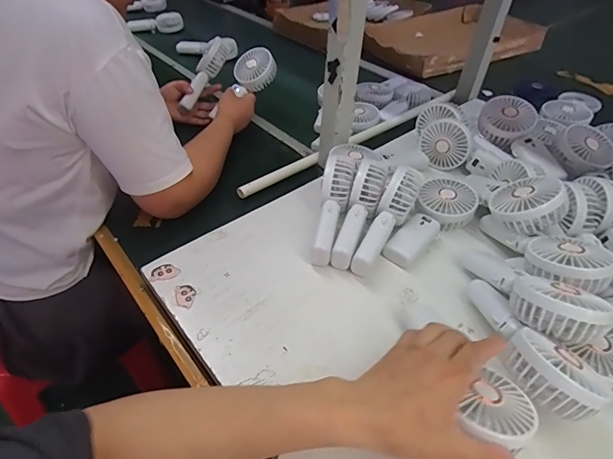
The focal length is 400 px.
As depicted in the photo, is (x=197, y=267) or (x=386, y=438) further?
(x=197, y=267)

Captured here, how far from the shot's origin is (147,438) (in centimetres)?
30.6

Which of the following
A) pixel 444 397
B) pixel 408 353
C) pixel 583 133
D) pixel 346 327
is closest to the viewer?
pixel 444 397

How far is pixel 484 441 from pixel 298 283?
0.276 meters

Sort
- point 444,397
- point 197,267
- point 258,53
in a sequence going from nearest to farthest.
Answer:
1. point 444,397
2. point 197,267
3. point 258,53

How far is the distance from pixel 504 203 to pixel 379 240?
181mm

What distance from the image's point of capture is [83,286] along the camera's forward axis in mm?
662

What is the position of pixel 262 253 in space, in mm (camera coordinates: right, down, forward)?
(-65, 36, 584)

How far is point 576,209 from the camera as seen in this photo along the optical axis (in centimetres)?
58.9

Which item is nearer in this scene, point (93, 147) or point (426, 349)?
point (426, 349)

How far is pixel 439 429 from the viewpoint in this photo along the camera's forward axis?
1.085 ft

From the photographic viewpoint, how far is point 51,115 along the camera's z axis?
0.480 m

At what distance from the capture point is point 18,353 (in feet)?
2.282

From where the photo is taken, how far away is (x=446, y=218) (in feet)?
2.046

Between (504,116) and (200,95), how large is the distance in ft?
1.984

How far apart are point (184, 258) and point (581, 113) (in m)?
0.844

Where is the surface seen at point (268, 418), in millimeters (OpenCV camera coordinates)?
(-32, 153, 324)

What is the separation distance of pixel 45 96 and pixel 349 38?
1.393ft

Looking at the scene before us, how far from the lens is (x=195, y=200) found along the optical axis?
26.10 inches

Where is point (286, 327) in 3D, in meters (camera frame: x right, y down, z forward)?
(-0.025, 0.120, 0.492)

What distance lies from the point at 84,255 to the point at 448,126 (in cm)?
66.2

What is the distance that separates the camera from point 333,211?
57.9 centimetres
